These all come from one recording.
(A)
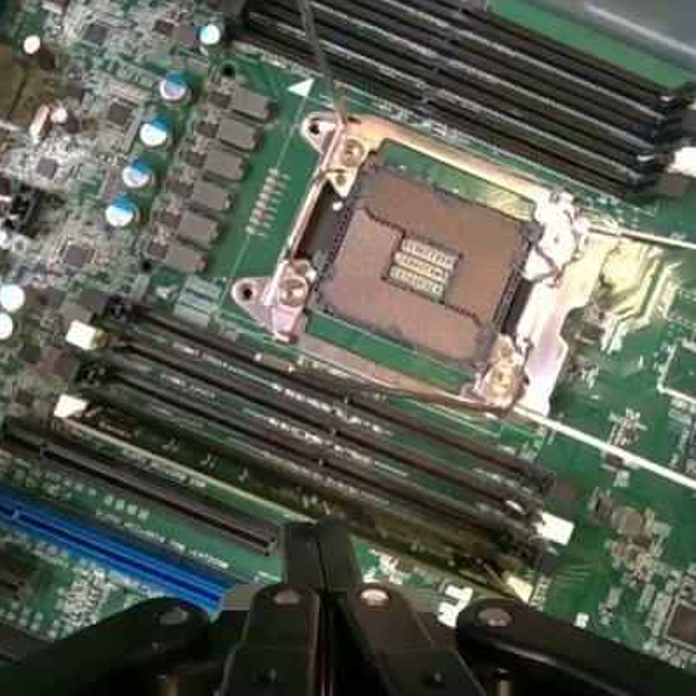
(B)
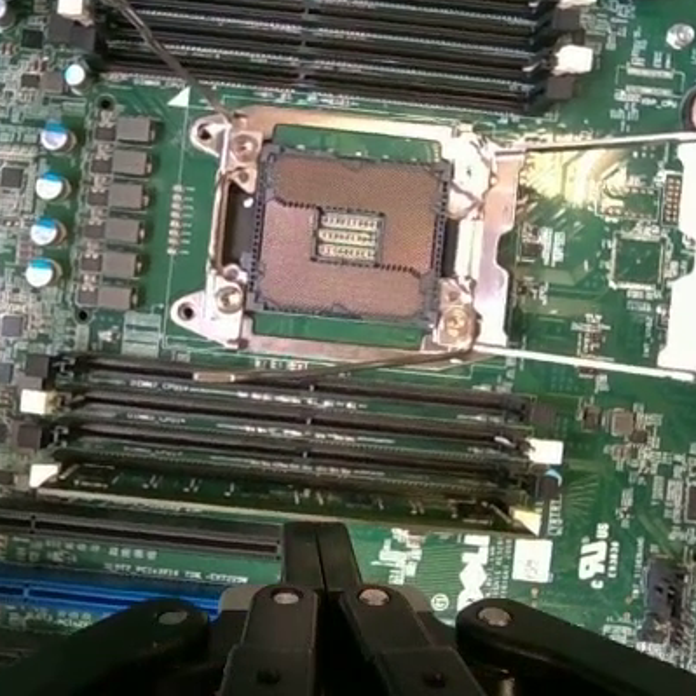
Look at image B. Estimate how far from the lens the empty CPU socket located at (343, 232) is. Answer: 21.5 cm or so.
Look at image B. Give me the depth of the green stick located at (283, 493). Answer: Close to 20.2 cm.
